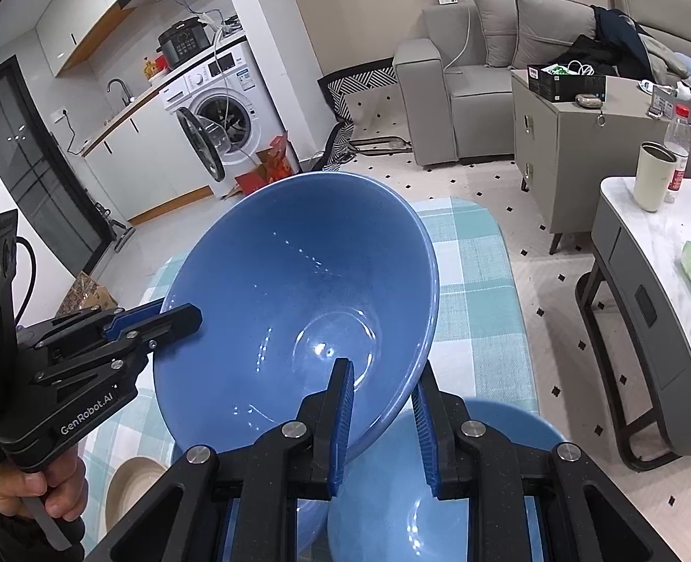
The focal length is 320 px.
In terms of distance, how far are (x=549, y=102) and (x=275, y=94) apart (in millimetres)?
1299

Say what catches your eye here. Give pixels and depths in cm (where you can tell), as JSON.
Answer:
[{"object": "large blue bowl", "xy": [292, 306], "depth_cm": 21.2}, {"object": "pale wooden bowl", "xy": [131, 481]}]

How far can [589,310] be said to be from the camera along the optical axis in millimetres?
663

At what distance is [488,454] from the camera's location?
0.202 ft

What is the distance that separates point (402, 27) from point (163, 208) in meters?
2.13

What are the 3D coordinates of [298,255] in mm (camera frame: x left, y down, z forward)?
(31, -16, 207)

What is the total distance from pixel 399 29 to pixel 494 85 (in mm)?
818

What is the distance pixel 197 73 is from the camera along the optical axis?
49.93 inches

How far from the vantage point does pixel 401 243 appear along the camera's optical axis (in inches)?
5.87

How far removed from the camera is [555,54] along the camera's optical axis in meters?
0.92

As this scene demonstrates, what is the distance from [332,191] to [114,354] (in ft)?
0.49

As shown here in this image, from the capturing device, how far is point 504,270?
1.143 feet

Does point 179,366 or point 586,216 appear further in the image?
point 586,216

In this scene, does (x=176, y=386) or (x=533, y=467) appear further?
(x=176, y=386)

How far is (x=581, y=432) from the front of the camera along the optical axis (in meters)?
0.51

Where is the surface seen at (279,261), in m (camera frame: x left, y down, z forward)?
(0.044, -0.013, 0.210)

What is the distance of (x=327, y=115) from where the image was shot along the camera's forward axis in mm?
1773

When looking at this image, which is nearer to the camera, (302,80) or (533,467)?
(533,467)
